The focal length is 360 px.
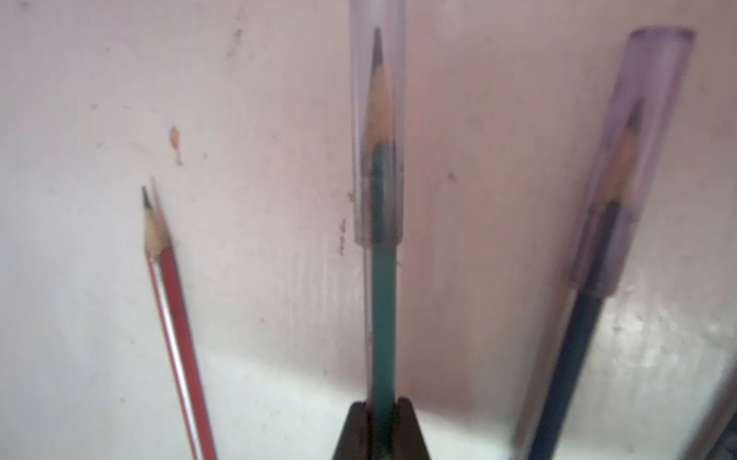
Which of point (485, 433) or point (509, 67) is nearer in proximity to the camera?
point (509, 67)

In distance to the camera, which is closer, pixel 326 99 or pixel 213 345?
pixel 326 99

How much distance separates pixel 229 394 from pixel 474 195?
0.11 meters

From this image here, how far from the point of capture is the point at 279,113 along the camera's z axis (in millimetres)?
92

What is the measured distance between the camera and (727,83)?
0.06 m

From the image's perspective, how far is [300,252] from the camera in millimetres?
103

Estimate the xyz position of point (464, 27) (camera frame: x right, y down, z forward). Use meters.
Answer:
(0.020, -0.039, 0.072)

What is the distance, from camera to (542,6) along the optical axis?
0.07 metres

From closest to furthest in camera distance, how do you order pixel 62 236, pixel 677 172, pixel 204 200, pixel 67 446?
1. pixel 677 172
2. pixel 204 200
3. pixel 62 236
4. pixel 67 446

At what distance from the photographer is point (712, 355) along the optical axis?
7.4cm

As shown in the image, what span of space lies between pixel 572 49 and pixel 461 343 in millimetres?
68

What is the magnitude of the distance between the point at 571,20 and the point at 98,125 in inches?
5.21

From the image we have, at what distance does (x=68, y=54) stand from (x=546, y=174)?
139mm

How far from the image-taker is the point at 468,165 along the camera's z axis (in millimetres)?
80

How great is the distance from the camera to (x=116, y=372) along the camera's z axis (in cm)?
15.0

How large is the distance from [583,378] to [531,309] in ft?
0.07

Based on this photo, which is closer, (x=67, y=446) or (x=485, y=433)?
(x=485, y=433)

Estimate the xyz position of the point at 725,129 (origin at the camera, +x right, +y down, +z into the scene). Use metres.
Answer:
(0.066, -0.017, 0.062)

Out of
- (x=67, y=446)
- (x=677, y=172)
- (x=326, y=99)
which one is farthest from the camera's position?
(x=67, y=446)

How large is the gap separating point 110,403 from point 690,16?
217mm

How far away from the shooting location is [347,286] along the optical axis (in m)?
0.10

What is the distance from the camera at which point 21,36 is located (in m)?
0.12

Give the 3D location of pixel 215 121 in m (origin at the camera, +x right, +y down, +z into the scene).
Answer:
(-0.042, -0.028, 0.099)
